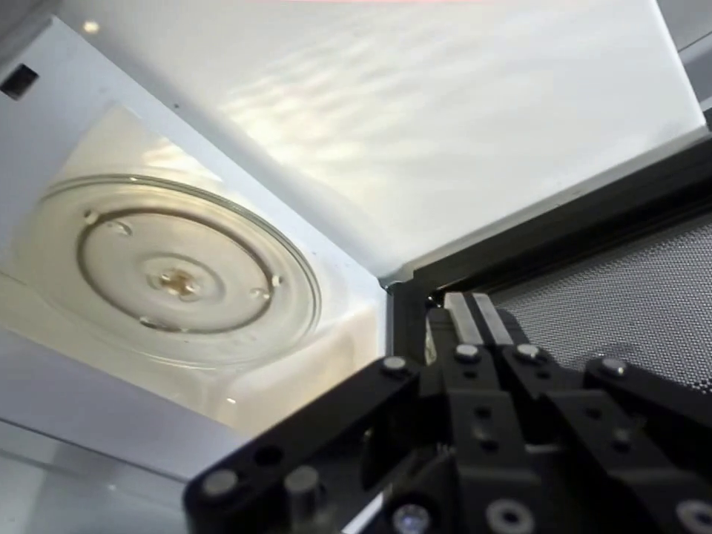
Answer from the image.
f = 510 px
Q1. The lit microwave @ [85, 405] further away than the spot at [352, 164]? (yes/no)
A1. no

Q2. Tell me how much more distant the spot at [477, 248] is than the spot at [222, 56]. (Unit: centimeters) Tell me briefly.
A2. That's about 9.9 cm.

Q3. So which is further, the spot at [93, 186] or the spot at [26, 420]? Tell me briefly.
A3. That's the spot at [93, 186].

Q4. Kindly provide the distance between the spot at [26, 420] and the lit microwave @ [85, 405]. (Unit: centimeters) Tell me briefly.
A4. I'd say 2.6 cm.

